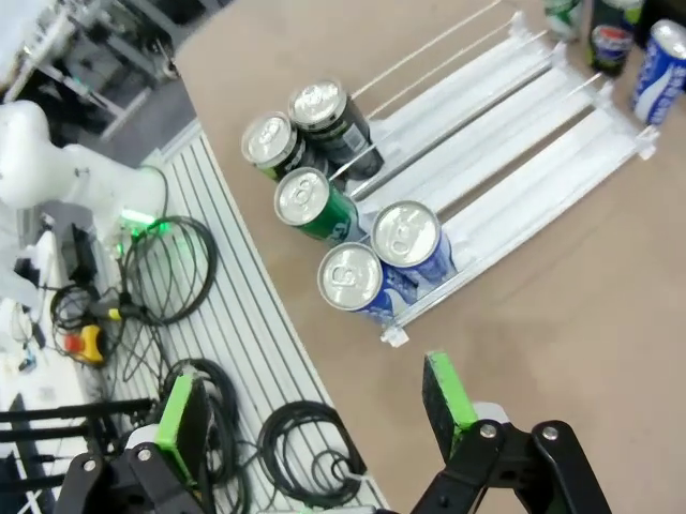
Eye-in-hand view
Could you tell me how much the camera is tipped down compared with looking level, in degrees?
65 deg
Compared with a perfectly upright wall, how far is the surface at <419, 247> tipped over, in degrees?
86 deg
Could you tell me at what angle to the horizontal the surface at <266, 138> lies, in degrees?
4 deg
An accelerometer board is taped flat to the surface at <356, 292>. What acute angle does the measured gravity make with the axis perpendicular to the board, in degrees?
2 deg
